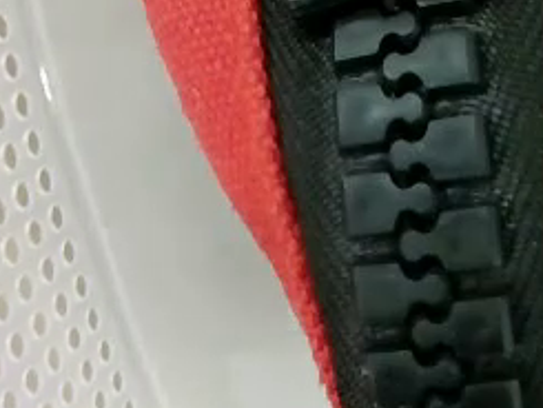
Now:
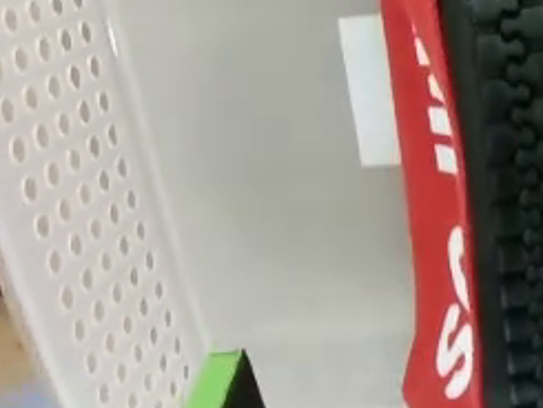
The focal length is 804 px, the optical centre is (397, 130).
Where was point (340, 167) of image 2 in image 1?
hidden
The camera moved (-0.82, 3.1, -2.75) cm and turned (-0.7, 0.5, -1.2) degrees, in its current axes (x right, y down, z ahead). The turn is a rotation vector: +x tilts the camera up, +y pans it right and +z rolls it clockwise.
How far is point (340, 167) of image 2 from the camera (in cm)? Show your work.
In image 1: hidden, so can't triangulate
Estimated depth ≈ 26.6 cm
